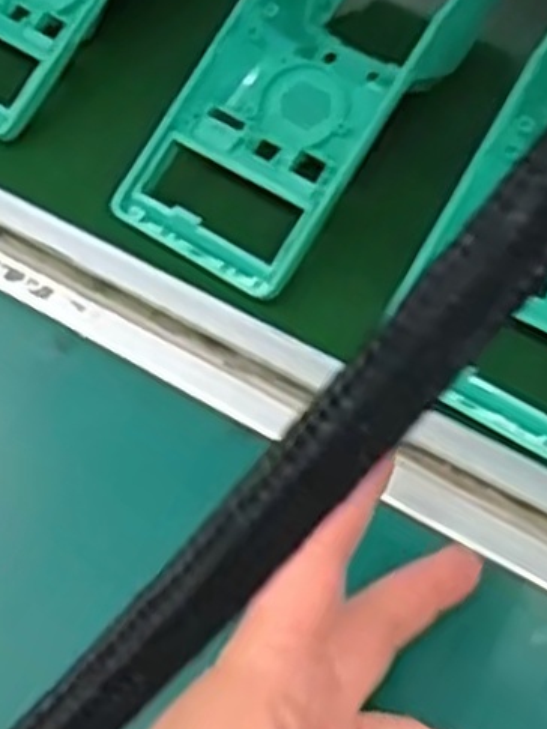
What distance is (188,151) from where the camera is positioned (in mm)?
427

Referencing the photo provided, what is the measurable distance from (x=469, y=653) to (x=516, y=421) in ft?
0.282

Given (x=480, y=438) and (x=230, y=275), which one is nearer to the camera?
(x=480, y=438)

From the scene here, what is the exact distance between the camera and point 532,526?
0.352 meters

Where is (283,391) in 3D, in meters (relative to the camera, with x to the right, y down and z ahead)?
(0.004, 0.010, 0.389)

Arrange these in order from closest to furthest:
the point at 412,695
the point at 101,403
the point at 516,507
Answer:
the point at 412,695, the point at 516,507, the point at 101,403

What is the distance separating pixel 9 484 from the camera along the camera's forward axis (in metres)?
0.383

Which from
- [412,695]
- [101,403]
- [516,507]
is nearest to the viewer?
[412,695]

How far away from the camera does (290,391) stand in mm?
389

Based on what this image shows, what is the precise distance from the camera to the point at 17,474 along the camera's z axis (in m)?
0.384

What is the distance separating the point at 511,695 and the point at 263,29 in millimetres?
274

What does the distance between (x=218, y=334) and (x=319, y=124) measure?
98 mm

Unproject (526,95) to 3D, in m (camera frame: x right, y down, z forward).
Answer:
(0.095, -0.100, 0.391)

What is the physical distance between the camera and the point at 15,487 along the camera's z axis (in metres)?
0.383

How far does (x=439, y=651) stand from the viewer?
0.319 meters

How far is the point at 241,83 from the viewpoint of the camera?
0.440 meters

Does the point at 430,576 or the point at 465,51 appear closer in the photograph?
the point at 430,576

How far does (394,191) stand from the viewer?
43.6 cm

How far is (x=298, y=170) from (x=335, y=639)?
192mm

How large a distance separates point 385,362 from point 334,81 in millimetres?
126

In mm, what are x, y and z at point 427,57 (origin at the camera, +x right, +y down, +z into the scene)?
(60, -119, 407)

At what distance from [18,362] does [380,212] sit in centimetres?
15.4
